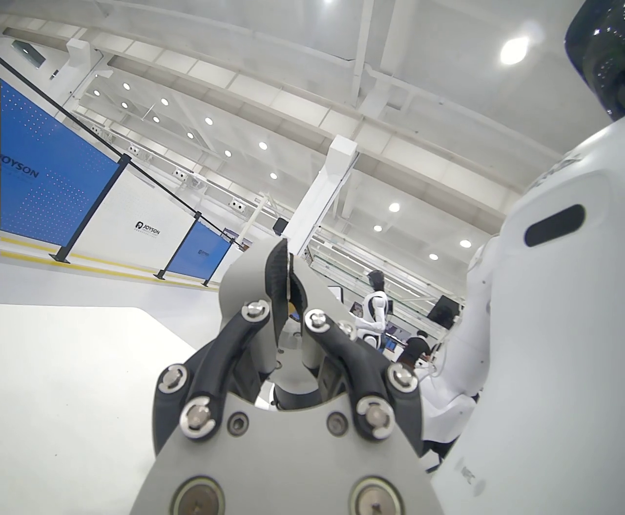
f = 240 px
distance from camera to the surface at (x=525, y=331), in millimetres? Estimated at 207 millimetres.
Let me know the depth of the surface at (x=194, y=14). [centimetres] Approximately 569.0 centimetres.
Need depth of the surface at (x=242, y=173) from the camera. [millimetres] That's 8399 millimetres.
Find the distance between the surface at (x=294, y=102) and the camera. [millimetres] Its depth is about 6457 millimetres.
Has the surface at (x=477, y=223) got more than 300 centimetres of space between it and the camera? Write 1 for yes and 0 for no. 1
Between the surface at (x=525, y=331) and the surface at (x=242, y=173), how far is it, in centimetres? Looks like 905.2 centimetres.
